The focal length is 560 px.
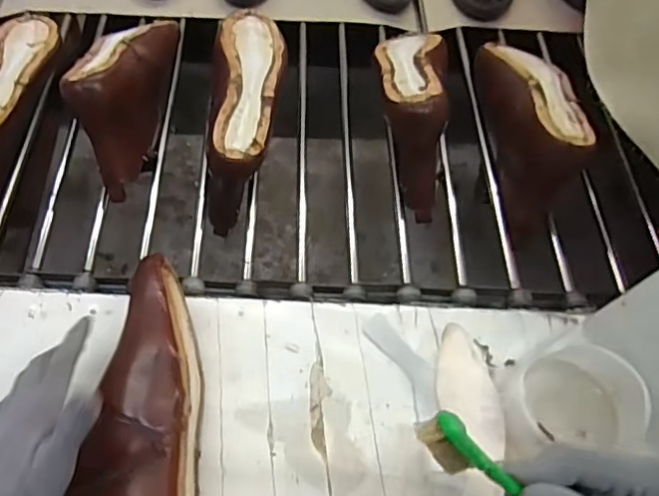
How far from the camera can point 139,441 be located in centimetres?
40.6

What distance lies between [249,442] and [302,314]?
13.3 cm

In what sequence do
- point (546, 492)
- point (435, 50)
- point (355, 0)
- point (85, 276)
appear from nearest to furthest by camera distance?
1. point (546, 492)
2. point (85, 276)
3. point (435, 50)
4. point (355, 0)

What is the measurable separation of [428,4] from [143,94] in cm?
47.9

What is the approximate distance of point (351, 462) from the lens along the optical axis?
19.50 inches

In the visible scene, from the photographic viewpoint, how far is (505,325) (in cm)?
59.3

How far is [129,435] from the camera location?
406 mm

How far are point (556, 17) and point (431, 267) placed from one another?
1.401 ft

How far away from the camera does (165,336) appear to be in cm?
43.4

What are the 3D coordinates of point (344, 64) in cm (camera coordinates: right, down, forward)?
(1.5, -25.9, 80.8)

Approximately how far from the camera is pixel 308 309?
0.560 metres

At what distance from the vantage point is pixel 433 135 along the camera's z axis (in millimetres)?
642

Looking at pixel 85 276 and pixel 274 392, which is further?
pixel 85 276

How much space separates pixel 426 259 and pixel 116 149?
0.470 meters

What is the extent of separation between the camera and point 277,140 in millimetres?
959

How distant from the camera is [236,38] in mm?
691

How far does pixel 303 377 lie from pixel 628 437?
26.1cm

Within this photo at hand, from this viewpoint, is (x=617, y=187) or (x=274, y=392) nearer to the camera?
(x=274, y=392)

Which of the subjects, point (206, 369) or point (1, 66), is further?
point (1, 66)

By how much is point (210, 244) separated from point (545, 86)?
0.475 m

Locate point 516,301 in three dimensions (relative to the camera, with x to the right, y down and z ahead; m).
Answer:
(0.192, 0.058, 0.648)

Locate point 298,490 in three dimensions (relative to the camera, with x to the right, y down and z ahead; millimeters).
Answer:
(-29, 205, 476)

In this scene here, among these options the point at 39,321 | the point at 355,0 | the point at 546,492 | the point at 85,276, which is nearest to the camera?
the point at 546,492
